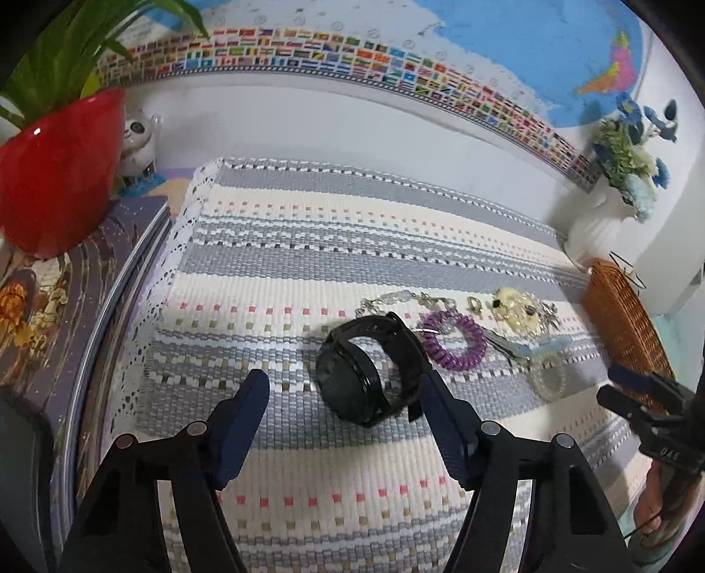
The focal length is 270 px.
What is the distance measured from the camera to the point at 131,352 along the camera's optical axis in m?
0.14

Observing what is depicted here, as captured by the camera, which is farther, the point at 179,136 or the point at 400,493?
the point at 179,136

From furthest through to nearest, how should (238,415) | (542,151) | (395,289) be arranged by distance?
(542,151) → (395,289) → (238,415)

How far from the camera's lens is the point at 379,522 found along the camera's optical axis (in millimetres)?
111

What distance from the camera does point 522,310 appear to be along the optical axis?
0.746 feet

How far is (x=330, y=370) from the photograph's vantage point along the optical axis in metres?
0.14

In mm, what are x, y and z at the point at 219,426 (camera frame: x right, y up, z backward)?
(-39, -39, -71)

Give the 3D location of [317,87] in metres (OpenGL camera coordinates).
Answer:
(-0.033, 0.240, -0.235)

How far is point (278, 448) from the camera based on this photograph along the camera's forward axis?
0.421ft

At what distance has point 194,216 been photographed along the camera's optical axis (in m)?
0.22

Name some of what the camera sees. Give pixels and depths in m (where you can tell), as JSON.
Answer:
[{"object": "red plant pot", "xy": [57, 172]}, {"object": "woven mat", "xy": [309, 247], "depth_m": 0.229}, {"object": "purple coil bracelet", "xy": [454, 342]}, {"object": "black watch", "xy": [370, 366], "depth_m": 0.129}]

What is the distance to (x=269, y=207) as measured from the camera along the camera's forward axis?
24.7 cm

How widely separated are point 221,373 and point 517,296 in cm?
27.7

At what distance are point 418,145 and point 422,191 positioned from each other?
64 mm

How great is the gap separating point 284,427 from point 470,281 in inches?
8.48

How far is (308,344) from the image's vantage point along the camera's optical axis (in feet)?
0.56

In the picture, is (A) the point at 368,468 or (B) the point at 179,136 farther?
(B) the point at 179,136

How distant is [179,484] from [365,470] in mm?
109
